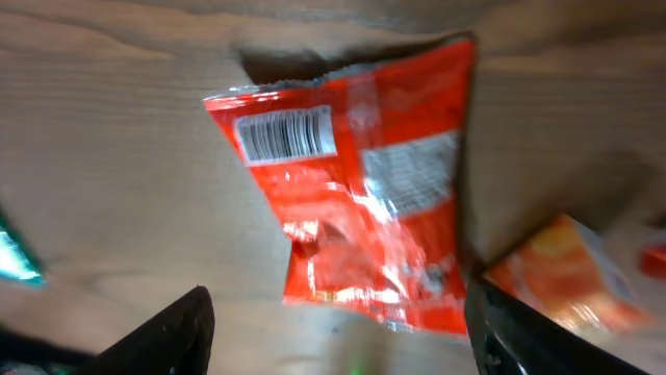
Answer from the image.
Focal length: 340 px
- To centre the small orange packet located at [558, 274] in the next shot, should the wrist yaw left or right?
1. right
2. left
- 1.
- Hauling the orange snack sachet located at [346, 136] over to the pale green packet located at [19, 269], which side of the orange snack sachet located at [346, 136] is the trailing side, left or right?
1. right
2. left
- 1.
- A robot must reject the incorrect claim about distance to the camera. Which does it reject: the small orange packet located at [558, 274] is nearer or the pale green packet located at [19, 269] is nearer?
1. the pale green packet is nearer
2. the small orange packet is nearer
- 1.
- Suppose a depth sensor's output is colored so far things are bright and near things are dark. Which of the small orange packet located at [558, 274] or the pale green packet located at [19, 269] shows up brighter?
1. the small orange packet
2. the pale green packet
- 2.
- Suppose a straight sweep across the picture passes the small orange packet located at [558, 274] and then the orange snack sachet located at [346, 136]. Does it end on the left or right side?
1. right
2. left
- 2.
